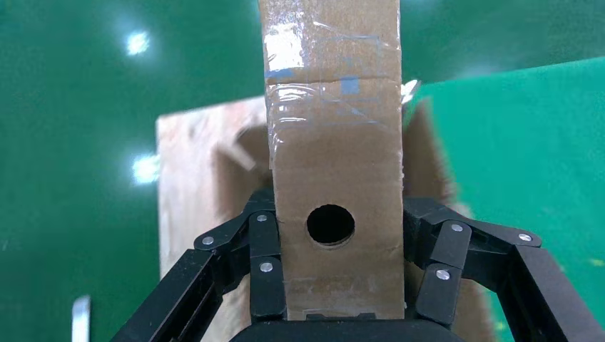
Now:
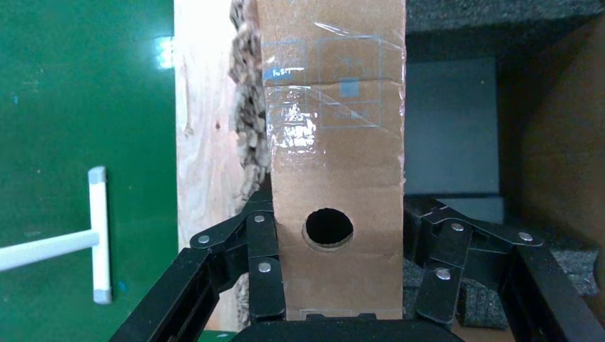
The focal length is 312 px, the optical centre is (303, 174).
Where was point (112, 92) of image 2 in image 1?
[125, 255]
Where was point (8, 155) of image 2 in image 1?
[39, 314]
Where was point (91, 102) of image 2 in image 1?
[109, 264]
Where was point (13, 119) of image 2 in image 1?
[46, 285]
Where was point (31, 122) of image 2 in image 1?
[60, 285]
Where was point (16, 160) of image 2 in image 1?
[45, 317]
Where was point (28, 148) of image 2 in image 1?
[57, 306]
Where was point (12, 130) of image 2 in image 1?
[44, 294]
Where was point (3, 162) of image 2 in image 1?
[33, 320]
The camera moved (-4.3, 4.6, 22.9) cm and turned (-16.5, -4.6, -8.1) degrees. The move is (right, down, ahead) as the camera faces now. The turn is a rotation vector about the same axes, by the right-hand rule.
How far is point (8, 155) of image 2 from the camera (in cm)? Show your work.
Same point in image 1: (39, 314)
Lens distortion: small
Corrected for the turn = (39, 314) rotated by (16.5, 4.6, 8.1) degrees = (85, 180)
Shift in x = 85 - 8 = 77 px
Pixels from centre = 85 - 303 = -218 px
Depth = (focal length * move right - pixels from centre * move ahead) / shift = (312 * (-4.3) - (-218) * 22.9) / 77 = (-1341.6 - (-4992.2)) / 77 = 3650.6 / 77 = 47.4 cm
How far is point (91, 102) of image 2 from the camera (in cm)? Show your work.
Same point in image 1: (109, 264)
Lens distortion: small
Corrected for the turn = (109, 264) rotated by (16.5, 4.6, 8.1) degrees = (143, 146)
Shift in x = 143 - 91 = 52 px
Pixels from centre = 143 - 303 = -160 px
Depth = (focal length * move right - pixels from centre * move ahead) / shift = (312 * (-4.3) - (-160) * 22.9) / 52 = (-1341.6 - (-3664)) / 52 = 2322.4 / 52 = 44.7 cm
